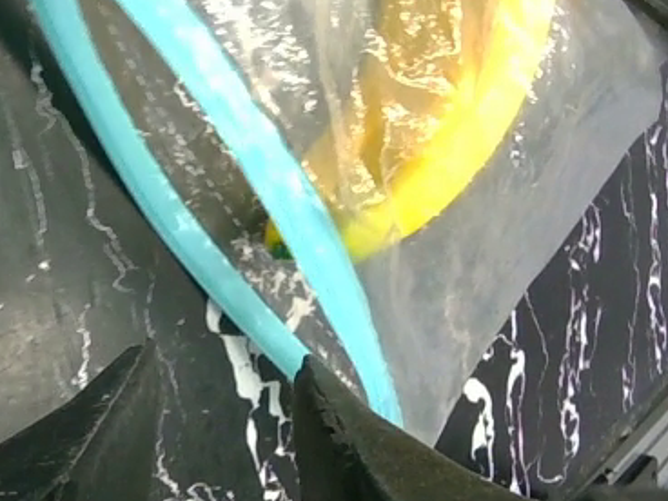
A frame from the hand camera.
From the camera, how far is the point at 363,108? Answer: ~23.3 centimetres
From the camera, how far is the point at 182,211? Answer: ~21.7 centimetres
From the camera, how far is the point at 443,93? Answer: ~23.7 centimetres
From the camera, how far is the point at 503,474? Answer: ~40.5 centimetres
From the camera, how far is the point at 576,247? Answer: ~46.1 centimetres
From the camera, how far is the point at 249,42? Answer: ~22.4 centimetres
